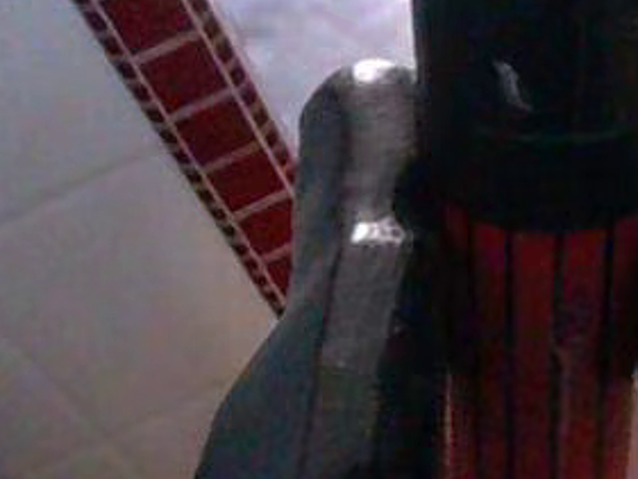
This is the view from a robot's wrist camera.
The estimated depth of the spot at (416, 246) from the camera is 77 mm.
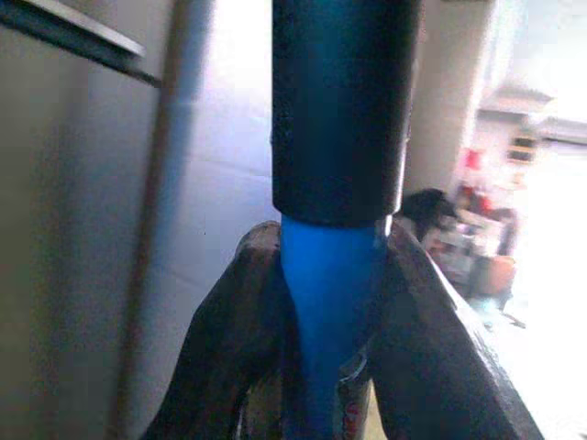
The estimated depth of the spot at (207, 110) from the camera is 672 mm.
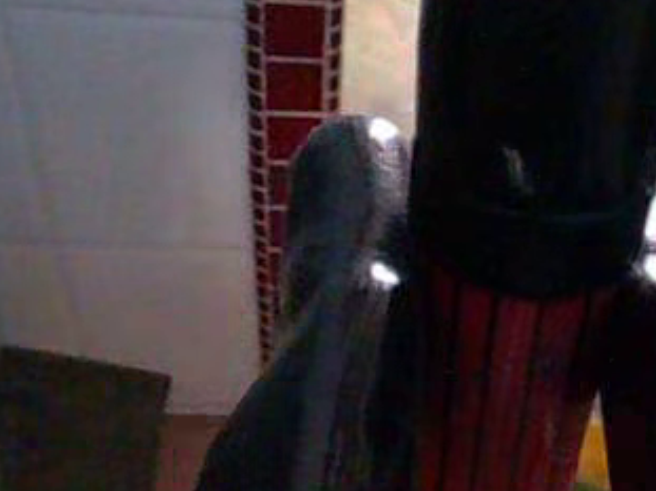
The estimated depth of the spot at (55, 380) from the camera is 871 mm.
